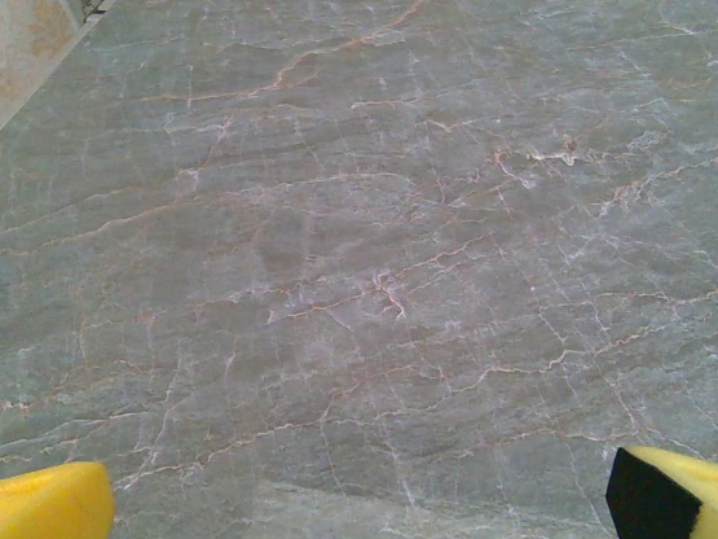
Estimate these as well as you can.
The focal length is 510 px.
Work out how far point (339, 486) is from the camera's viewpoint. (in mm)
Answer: Around 149 millimetres
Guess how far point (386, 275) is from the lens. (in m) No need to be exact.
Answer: Around 0.20 metres
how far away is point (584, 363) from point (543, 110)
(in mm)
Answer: Around 140 millimetres
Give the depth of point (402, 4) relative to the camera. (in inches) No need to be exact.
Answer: Around 13 inches
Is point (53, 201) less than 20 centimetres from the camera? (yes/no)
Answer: No
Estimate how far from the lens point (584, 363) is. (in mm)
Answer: Around 168 millimetres
